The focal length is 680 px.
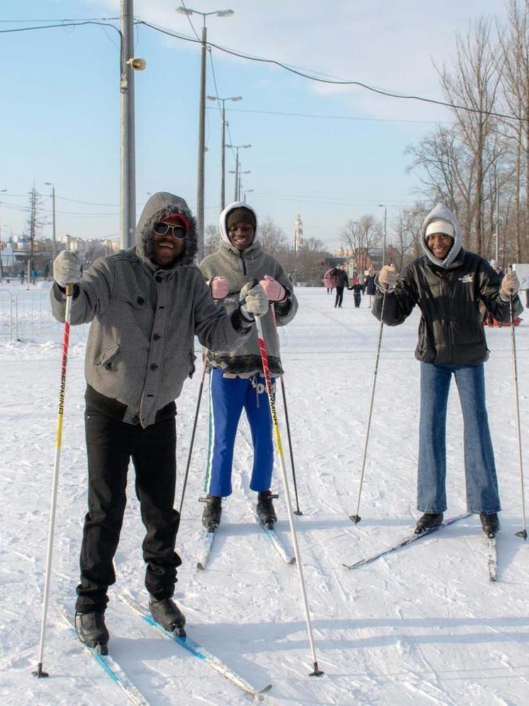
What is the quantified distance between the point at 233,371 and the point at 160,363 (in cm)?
126

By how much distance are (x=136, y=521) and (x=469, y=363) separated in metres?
2.38

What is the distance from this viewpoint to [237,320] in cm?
333

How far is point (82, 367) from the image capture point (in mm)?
11109

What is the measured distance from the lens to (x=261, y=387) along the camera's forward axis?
14.5ft

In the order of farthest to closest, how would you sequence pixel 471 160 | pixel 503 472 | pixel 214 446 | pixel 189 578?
pixel 471 160, pixel 503 472, pixel 214 446, pixel 189 578

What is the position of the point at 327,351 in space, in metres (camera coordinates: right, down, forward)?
(1.28, -0.04, 13.77)

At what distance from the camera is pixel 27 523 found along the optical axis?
14.5ft

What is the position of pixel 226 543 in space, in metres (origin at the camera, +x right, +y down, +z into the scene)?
(-0.23, 1.18, 4.21)

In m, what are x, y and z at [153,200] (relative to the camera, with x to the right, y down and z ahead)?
(-0.52, -0.71, 3.18)

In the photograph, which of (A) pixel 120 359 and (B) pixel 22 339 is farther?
(B) pixel 22 339

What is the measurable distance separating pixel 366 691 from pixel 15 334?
45.1ft

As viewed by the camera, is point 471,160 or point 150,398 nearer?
point 150,398

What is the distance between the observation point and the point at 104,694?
104 inches

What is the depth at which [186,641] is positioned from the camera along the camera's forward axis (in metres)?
3.06

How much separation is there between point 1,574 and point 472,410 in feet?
9.50

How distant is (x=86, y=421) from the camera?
3.18 meters

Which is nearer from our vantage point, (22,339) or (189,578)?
(189,578)

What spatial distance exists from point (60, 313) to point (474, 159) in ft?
123

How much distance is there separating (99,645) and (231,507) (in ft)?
6.57

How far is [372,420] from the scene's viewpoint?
24.9ft

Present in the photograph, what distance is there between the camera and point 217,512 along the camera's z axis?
4.47 meters

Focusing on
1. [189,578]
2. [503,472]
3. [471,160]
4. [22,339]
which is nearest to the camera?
[189,578]
